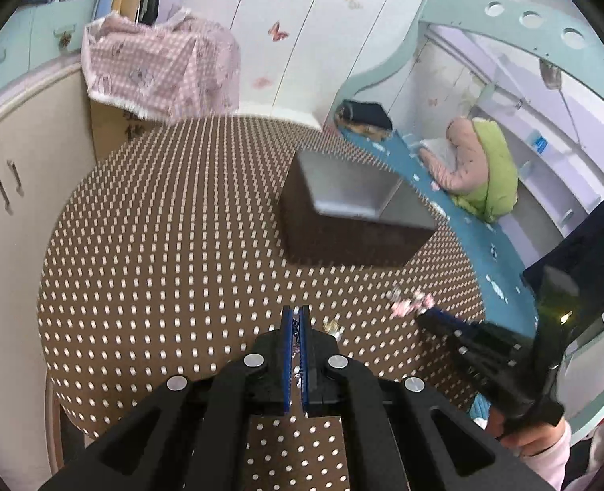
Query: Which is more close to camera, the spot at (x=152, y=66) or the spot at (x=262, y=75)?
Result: The spot at (x=152, y=66).
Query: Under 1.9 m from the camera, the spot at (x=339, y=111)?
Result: Yes.
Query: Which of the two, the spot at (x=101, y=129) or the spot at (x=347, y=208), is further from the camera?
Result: The spot at (x=101, y=129).
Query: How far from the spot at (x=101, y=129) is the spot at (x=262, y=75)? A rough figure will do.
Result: Approximately 1.0 m.
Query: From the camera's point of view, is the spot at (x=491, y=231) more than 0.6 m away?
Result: Yes.
